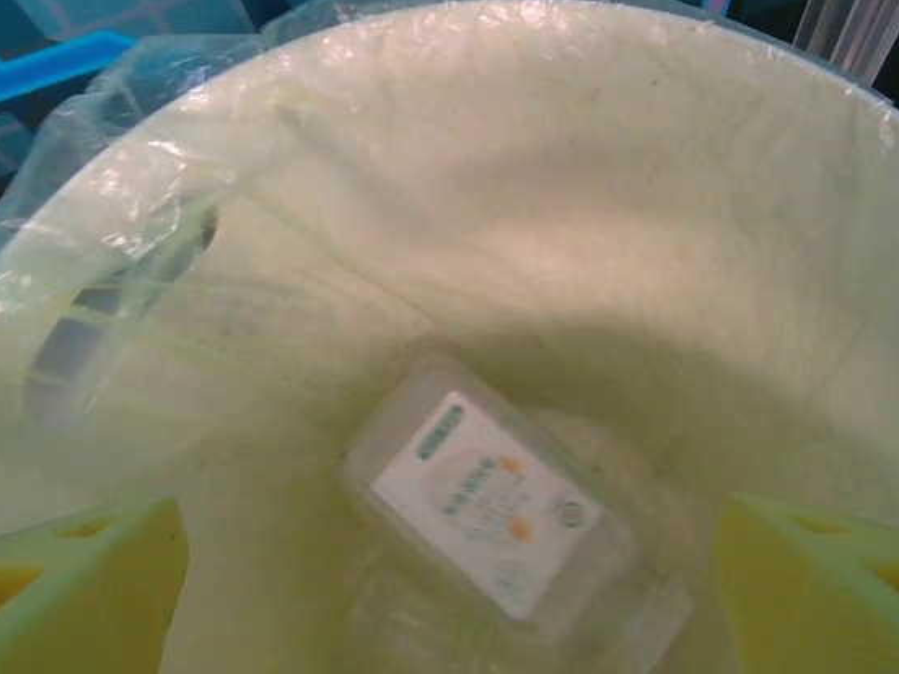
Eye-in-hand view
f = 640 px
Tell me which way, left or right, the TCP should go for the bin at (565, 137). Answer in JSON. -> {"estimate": "right"}
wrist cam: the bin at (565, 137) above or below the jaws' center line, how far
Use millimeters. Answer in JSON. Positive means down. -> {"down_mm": -25}
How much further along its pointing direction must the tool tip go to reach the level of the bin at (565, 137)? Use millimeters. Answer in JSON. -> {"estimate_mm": 141}
